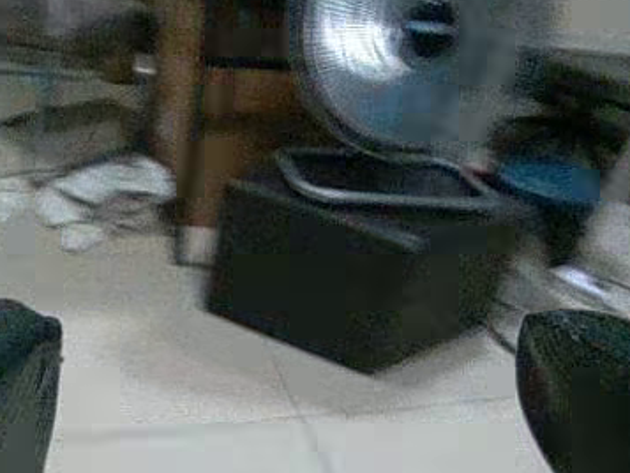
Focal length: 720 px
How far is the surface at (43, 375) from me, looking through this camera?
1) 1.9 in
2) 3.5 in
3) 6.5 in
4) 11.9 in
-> 2
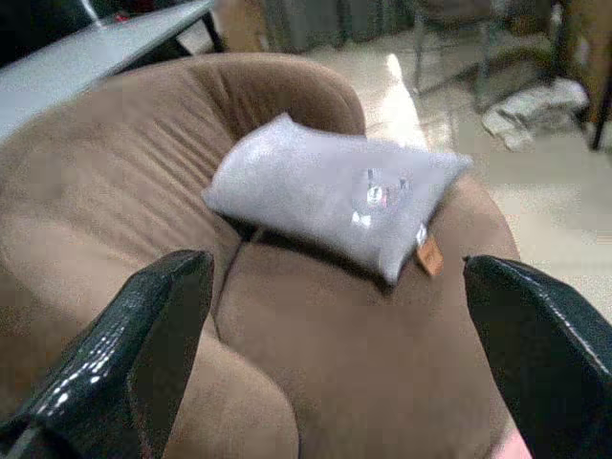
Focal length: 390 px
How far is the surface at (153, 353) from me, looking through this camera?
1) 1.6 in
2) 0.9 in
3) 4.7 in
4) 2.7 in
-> 4
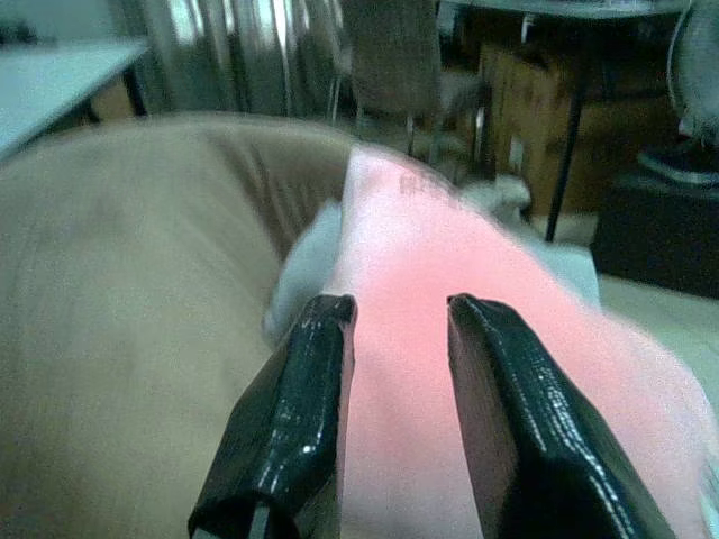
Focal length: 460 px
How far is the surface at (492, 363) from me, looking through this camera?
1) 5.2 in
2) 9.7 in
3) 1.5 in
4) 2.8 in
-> 4
